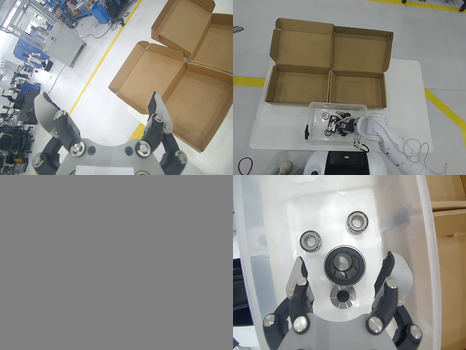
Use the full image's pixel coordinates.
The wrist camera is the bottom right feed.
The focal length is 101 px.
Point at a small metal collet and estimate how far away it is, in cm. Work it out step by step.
Pixel: (343, 296)
Opposite edges: (329, 296), (355, 298)
Apparent span = √((355 - 329)² + (298 - 296)²) = 26 px
Actual span ≈ 3.7 cm
Depth = focal length · actual span / apparent span = 101 · 3.7 / 26 = 14.4 cm
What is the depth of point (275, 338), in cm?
6.2
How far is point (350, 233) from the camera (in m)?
0.19
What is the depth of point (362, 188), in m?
0.18
